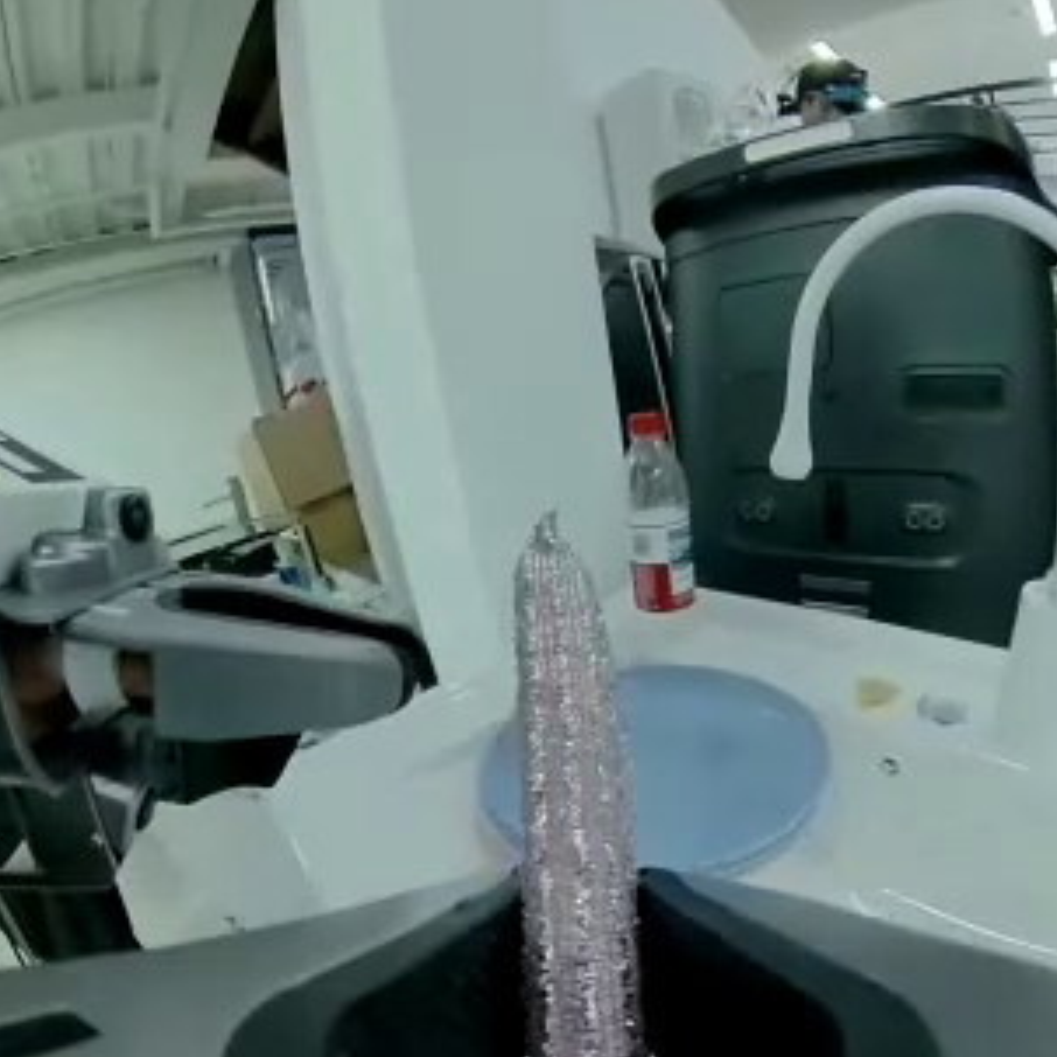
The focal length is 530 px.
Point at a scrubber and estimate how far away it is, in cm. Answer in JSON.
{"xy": [582, 873], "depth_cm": 8.9}
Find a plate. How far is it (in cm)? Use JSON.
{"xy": [687, 761], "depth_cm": 40.2}
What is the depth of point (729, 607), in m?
0.55
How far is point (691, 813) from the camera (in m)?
0.35
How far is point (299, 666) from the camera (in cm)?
13.1
